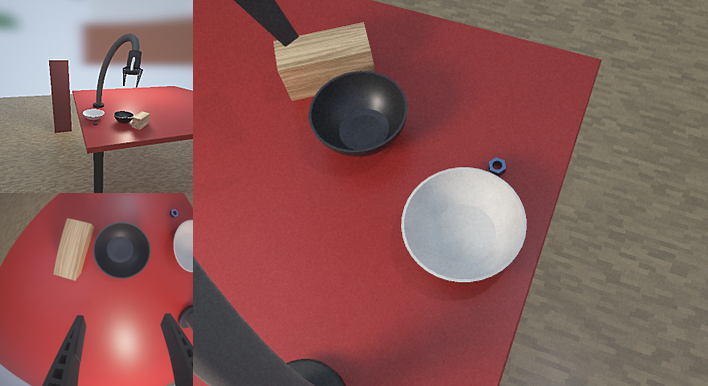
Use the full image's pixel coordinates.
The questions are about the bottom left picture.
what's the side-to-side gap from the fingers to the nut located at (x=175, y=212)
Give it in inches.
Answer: Best guess: 6 in to the right.
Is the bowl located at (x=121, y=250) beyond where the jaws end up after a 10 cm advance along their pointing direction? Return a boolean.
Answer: true
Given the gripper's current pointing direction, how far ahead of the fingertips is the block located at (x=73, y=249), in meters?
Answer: 0.15 m or so.
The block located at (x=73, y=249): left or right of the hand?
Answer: It's left for the block located at (x=73, y=249).
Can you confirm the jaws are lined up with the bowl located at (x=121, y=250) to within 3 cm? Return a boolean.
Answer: true
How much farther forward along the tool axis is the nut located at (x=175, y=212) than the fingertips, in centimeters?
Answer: 24 cm.
